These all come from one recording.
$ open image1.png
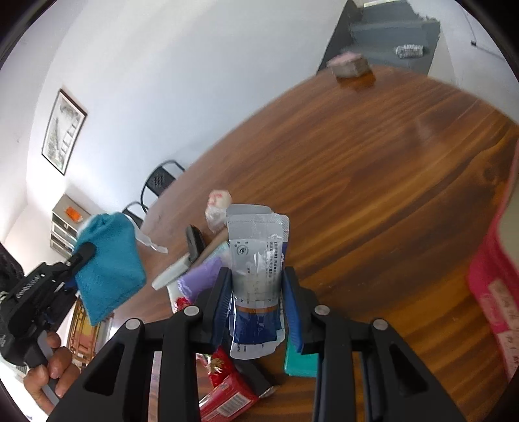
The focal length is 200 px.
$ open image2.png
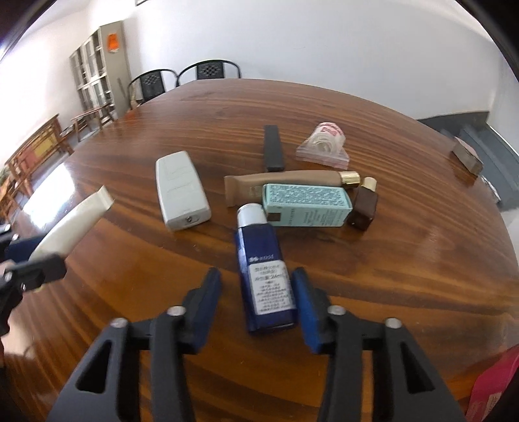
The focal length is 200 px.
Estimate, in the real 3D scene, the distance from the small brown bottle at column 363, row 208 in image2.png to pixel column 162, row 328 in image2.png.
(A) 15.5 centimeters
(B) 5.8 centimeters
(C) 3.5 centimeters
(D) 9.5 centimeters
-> (A) 15.5 centimeters
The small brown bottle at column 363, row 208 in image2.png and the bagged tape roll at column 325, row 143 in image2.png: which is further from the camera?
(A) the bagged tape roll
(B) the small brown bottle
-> (A) the bagged tape roll
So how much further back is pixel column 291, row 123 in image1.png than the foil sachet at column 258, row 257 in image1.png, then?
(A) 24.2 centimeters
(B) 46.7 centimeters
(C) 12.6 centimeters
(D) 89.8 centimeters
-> (A) 24.2 centimeters
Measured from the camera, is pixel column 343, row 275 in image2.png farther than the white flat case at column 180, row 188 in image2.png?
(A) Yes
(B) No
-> (B) No
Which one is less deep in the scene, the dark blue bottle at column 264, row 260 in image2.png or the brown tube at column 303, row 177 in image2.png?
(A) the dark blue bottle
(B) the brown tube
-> (A) the dark blue bottle
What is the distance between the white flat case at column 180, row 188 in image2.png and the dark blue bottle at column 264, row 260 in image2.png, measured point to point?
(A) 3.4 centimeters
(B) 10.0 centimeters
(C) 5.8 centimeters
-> (B) 10.0 centimeters
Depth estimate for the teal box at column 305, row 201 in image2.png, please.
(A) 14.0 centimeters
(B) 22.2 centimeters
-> (A) 14.0 centimeters
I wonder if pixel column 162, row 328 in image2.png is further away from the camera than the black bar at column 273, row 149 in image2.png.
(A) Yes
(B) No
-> (B) No
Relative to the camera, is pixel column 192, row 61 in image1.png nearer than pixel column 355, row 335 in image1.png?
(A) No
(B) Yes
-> (A) No
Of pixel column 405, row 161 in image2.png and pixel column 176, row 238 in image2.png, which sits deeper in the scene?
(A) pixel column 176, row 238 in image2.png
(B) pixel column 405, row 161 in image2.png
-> (B) pixel column 405, row 161 in image2.png
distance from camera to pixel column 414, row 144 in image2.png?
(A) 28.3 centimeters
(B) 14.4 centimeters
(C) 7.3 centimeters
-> (A) 28.3 centimeters
